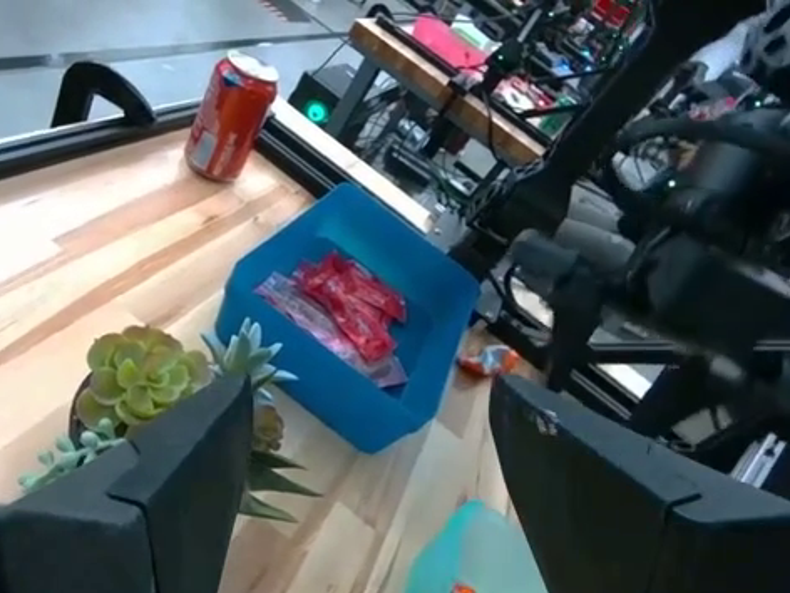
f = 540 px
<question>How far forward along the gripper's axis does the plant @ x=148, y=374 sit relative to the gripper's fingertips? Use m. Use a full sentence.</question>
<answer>In the gripper's forward direction, the gap from the tips to the plant @ x=148, y=374 measures 0.159m.</answer>
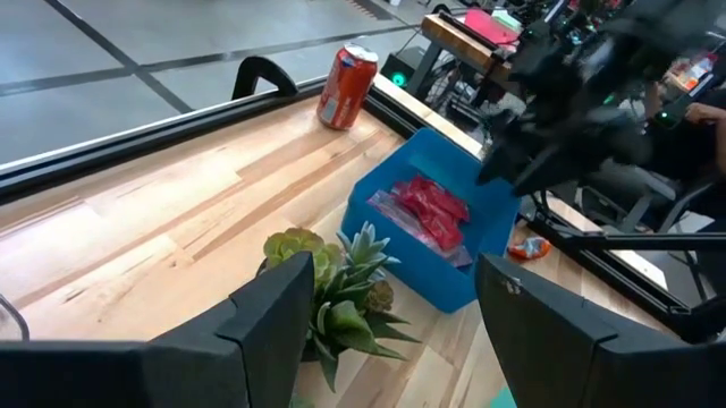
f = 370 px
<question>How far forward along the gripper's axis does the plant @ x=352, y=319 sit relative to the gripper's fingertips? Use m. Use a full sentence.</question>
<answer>In the gripper's forward direction, the gap from the tips to the plant @ x=352, y=319 measures 0.105m.</answer>
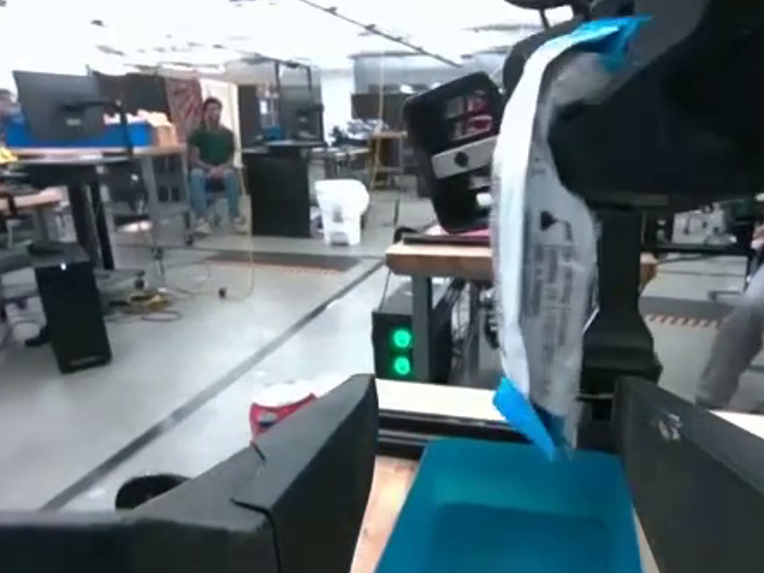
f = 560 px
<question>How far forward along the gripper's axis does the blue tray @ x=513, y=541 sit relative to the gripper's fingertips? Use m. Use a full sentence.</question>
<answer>In the gripper's forward direction, the gap from the tips to the blue tray @ x=513, y=541 measures 0.308m.</answer>
